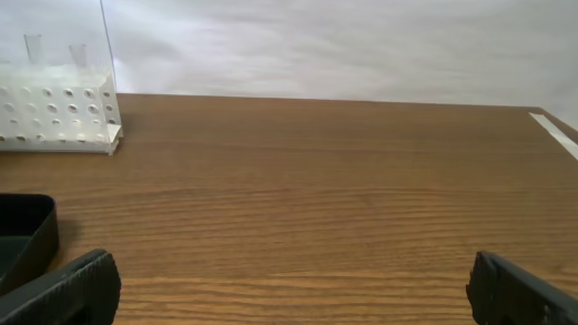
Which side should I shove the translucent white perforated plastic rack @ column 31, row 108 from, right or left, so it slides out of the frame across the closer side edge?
right
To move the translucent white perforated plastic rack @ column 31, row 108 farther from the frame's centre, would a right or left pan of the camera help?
right
